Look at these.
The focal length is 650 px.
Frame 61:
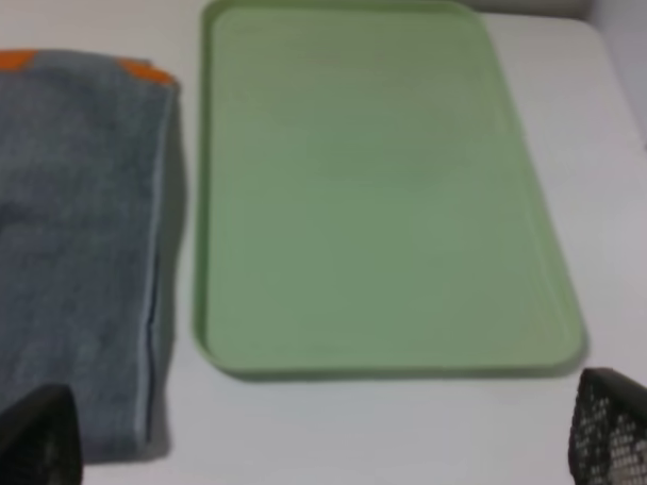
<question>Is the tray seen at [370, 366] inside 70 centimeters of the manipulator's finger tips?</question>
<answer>yes</answer>
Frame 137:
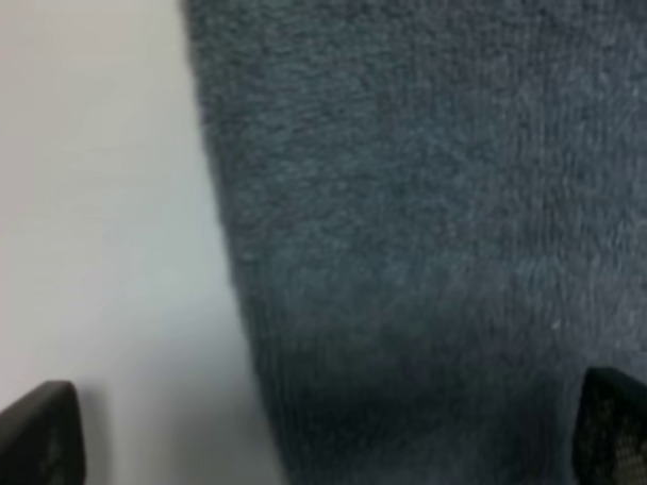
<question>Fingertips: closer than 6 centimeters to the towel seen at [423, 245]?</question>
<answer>yes</answer>
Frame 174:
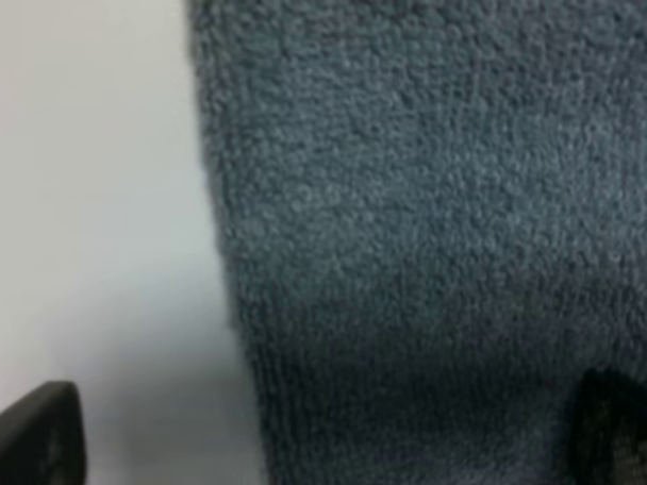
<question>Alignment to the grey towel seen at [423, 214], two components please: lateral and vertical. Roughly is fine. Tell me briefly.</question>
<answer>Correction is 2 centimeters right and 4 centimeters up.</answer>
